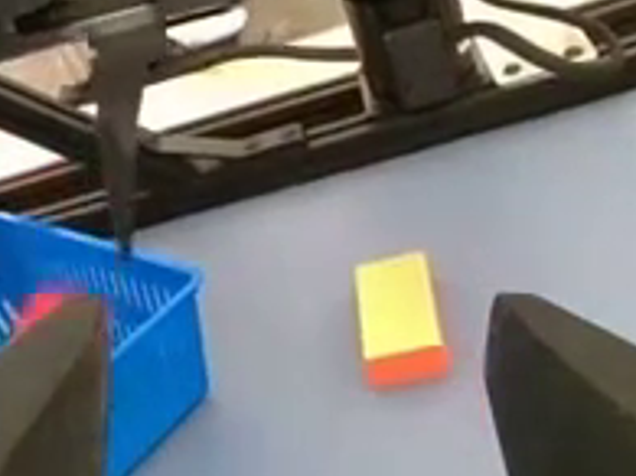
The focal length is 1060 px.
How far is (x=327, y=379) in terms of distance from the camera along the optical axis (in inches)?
16.36

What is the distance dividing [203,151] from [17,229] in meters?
0.114

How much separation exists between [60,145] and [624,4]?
0.984ft

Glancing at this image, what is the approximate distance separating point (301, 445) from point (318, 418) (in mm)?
13

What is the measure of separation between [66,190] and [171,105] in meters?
0.101

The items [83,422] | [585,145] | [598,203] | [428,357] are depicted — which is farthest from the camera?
[585,145]

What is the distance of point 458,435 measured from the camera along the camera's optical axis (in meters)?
0.374

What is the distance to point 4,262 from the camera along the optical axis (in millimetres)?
482

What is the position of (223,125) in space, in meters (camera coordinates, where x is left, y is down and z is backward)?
(0.054, -0.064, -0.587)

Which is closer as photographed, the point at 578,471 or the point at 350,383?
the point at 578,471

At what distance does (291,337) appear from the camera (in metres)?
0.443

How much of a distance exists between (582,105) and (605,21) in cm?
5.7

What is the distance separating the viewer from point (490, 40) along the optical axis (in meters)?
0.552

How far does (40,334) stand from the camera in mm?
92

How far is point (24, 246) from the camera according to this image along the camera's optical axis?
473 mm

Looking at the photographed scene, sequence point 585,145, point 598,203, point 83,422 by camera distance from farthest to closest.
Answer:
point 585,145 → point 598,203 → point 83,422

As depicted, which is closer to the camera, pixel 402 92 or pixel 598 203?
pixel 598 203

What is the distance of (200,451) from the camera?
1.319ft

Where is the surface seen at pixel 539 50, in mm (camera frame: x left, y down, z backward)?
(-107, -93, -528)

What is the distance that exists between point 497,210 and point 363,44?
4.51 inches

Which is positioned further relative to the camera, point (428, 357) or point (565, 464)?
point (428, 357)

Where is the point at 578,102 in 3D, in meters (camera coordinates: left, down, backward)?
(-0.125, -0.067, -0.528)

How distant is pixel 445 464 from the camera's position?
1.198 feet
